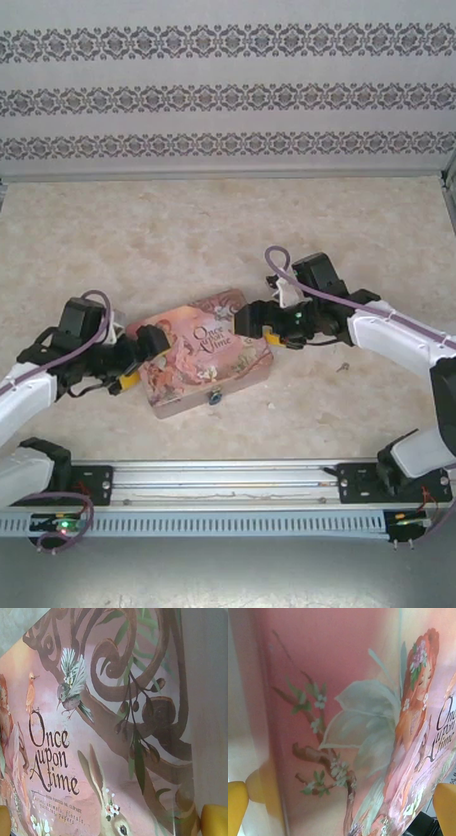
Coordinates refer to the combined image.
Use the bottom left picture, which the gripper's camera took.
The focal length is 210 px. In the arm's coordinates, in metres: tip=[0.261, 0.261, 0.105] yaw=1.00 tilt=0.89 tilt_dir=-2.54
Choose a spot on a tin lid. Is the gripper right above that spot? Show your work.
Tin lid: pixel (103, 739)
Where the gripper would land: (116, 810)
Gap right in the image ≈ -0.008 m
Gap up in the image ≈ 0.033 m
Image right, in the arm's axes = (cos(yaw), sin(yaw)) = (cos(1.00), sin(1.00)) = (0.540, 0.841)
Image up, in the arm's axes = (-sin(yaw), cos(yaw)) = (-0.841, 0.540)
Move = gap right × image right + gap up × image up = -0.008 × (0.540, 0.841) + 0.033 × (-0.841, 0.540) = (-0.032, 0.011) m
Target = tip + move = (0.261, 0.261) + (-0.032, 0.011) = (0.229, 0.272) m
Length of the move = √((-0.032)² + 0.011²) = 0.034 m
Lined up (within 0.02 m)? 0.034 ≥ 0.02, so no
